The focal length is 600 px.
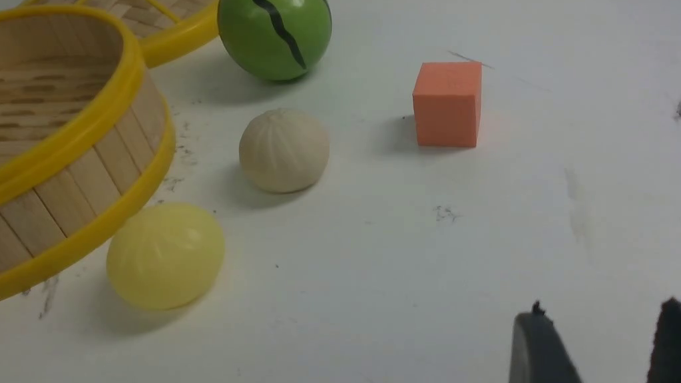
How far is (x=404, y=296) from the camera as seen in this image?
279 mm

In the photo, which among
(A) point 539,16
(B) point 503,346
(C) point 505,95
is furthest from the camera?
(A) point 539,16

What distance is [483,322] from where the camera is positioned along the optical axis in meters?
0.260

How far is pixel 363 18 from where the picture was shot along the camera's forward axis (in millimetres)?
487

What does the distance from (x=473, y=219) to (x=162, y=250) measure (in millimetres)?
153

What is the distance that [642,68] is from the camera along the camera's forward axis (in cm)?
37.3

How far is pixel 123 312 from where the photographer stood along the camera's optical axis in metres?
0.304

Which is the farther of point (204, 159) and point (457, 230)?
point (204, 159)

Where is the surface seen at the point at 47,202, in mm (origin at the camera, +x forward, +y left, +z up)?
(312, 148, -6)

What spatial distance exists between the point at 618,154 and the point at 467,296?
12.4cm

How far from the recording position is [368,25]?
477 millimetres

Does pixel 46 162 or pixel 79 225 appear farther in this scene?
pixel 79 225

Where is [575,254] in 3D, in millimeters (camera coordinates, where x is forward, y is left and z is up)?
(278, -110, -29)

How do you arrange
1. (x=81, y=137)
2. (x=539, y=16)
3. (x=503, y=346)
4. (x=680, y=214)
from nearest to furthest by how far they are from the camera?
(x=503, y=346)
(x=680, y=214)
(x=81, y=137)
(x=539, y=16)

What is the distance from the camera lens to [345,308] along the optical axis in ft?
0.918

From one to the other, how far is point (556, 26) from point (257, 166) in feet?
0.794

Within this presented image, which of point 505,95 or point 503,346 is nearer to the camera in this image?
point 503,346

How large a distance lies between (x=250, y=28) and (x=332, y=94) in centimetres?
6.8

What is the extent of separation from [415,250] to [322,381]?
0.081 meters

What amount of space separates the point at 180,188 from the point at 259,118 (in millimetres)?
70

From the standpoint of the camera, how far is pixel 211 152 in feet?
1.279

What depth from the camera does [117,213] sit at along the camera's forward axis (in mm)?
346

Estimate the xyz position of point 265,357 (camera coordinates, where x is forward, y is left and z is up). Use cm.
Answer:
(26.8, 3.3, -7.4)
